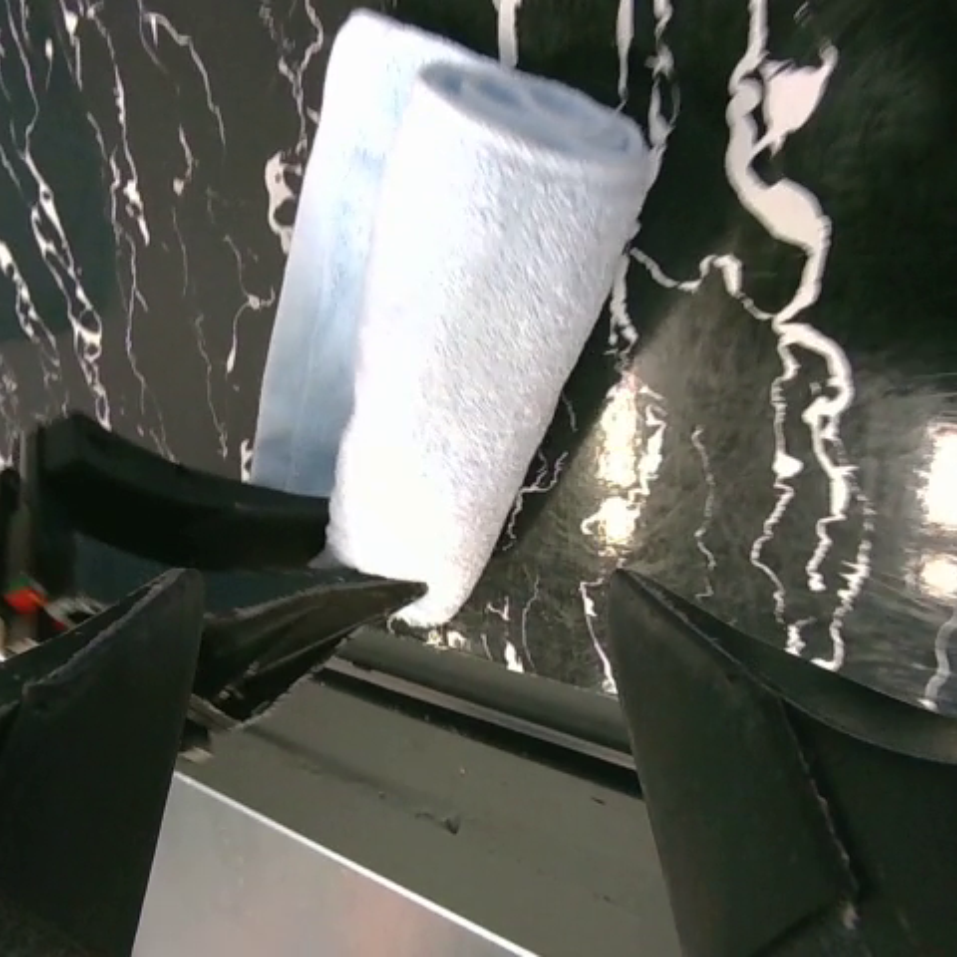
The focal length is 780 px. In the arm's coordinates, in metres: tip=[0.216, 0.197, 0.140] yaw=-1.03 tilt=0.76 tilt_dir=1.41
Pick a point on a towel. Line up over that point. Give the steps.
Towel: pixel (377, 58)
Spot straight below the gripper: (646, 412)
Offset right in the picture ~ -0.088 m
Offset up in the picture ~ 0.103 m
Picture right, in the arm's axes = (cos(yaw), sin(yaw)) = (cos(-1.03), sin(-1.03)) = (0.515, -0.857)
Picture up, in the arm's axes = (-sin(yaw), cos(yaw)) = (0.857, 0.515)
Move = offset right * picture right + offset up * picture up = -0.088 * (0.515, -0.857) + 0.103 * (0.857, 0.515) = (0.043, 0.128) m
Goal = tip + move = (0.216, 0.197) + (0.043, 0.128) = (0.259, 0.325) m
Length of the move = sqrt(0.043**2 + 0.128**2) = 0.135 m
Lined up to begin with (within 0.02 m)? 0.135 >= 0.02, so no
